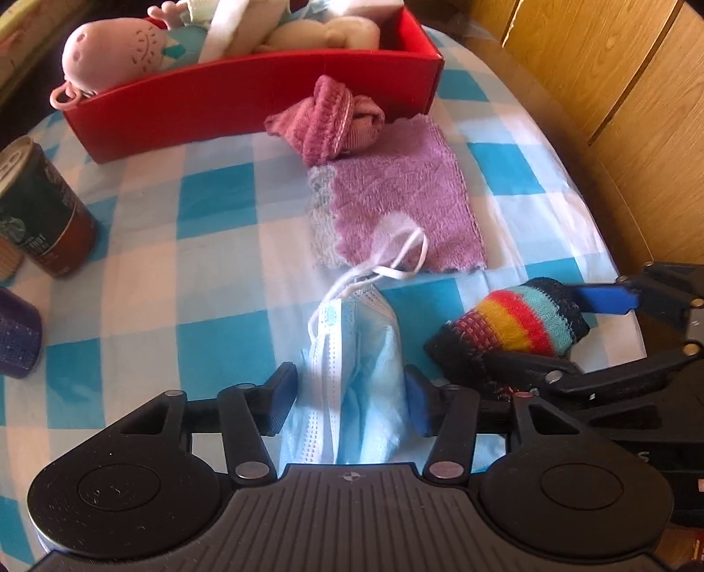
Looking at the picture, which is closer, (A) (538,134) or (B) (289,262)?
(B) (289,262)

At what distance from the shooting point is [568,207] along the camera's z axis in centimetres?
22.3

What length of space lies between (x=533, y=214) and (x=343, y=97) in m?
0.159

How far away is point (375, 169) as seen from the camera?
192 mm

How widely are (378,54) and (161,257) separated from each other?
0.188 meters

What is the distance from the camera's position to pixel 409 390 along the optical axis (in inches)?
4.88

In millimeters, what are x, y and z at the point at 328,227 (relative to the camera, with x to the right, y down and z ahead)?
(-13, -40, 184)

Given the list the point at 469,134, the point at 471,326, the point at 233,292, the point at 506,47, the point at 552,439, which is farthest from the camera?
the point at 506,47

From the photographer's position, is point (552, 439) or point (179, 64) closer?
point (552, 439)

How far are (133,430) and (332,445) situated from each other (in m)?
0.081

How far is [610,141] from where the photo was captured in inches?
17.15

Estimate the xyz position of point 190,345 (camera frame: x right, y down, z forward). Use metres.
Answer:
(-0.088, 0.026, 0.164)

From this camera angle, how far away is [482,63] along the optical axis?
0.286 meters

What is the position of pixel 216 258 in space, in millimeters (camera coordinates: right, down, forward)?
(-80, -23, 183)

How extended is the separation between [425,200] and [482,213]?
4.5cm

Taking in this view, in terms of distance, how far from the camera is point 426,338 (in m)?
0.176

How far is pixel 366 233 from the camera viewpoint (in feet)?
0.589

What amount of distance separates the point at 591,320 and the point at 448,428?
186mm

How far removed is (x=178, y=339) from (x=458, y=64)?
1.203 feet

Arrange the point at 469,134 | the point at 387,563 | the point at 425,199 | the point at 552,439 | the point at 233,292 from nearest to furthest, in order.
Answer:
1. the point at 387,563
2. the point at 552,439
3. the point at 233,292
4. the point at 425,199
5. the point at 469,134

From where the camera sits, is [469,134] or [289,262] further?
[469,134]

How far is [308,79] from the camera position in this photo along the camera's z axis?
182 millimetres

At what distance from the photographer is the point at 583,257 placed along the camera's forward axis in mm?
208
